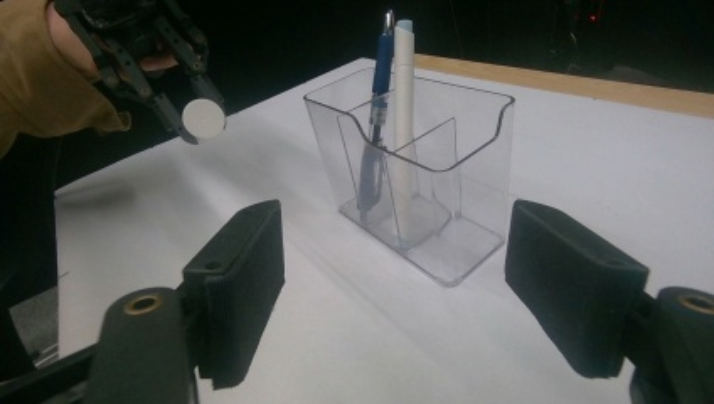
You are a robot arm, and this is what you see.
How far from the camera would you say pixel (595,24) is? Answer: 1.613 m
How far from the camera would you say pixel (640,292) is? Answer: 0.066 m
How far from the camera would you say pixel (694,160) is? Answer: 0.274 m
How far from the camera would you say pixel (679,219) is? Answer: 0.233 m
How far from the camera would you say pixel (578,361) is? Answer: 0.075 m
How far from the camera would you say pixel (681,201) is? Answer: 0.245 m
